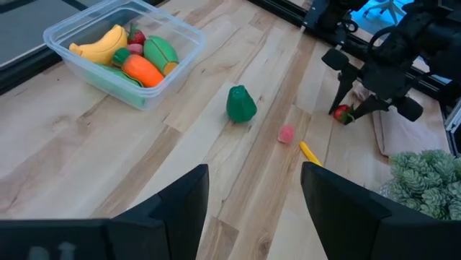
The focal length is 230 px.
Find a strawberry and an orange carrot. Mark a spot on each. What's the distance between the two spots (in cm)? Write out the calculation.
Strawberry: pixel (341, 113), depth ≈ 45.2 cm
Orange carrot: pixel (138, 67), depth ≈ 35.0 cm
Gap across the image ≈ 35.8 cm
Depth gap = 45.2 − 35.0 = 10.2 cm
Total distance = √(gap across the image² + depth gap²) = √(35.8² + 10.2²) = 37.2 cm
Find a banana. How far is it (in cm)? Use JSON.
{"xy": [98, 51], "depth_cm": 34.6}
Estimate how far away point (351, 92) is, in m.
0.53
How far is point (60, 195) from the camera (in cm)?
26.2
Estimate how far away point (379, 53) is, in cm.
39.1
